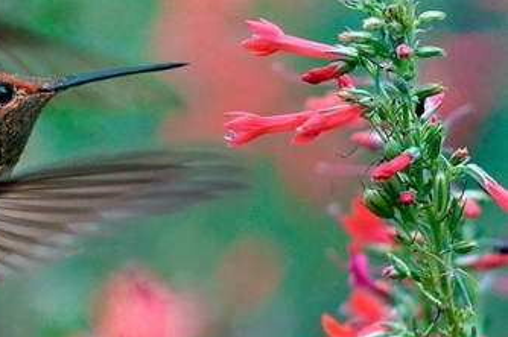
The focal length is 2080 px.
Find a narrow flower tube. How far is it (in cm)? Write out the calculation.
Location: (288, 43)
Edge pixels: (245, 40), (353, 56)
Size in the image = sqrt((353 - 245)**2 + (56 - 40)**2) = 109 px
Actual size ~ 1.5 cm
Depth = focal length * actual size / size in the image = 2080 * 1.5 / 109 = 28.6 cm
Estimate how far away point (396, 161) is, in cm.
26.3
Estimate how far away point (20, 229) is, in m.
0.309
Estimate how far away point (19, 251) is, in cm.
30.8
